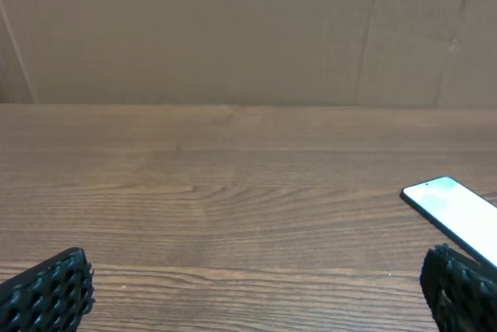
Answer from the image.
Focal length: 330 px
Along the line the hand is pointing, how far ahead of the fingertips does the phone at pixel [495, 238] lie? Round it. About 17 cm.
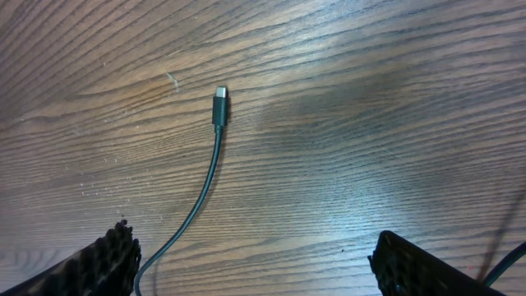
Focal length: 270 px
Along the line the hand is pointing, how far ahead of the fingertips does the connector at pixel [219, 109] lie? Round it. About 11 cm.
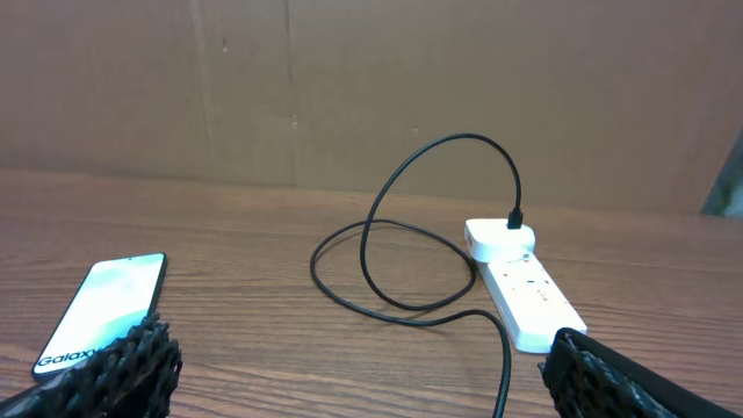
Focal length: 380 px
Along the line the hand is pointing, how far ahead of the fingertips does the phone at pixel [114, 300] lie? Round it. About 22 cm.
